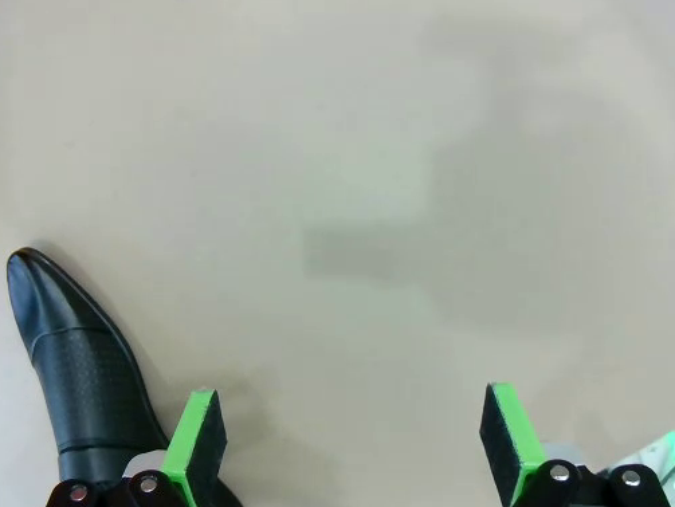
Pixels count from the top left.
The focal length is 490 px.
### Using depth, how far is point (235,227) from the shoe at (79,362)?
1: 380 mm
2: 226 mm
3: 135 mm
3

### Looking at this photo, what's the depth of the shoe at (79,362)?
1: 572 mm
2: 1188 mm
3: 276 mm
3

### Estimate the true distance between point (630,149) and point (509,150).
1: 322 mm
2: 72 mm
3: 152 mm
2

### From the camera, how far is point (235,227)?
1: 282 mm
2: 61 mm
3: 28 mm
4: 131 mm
1

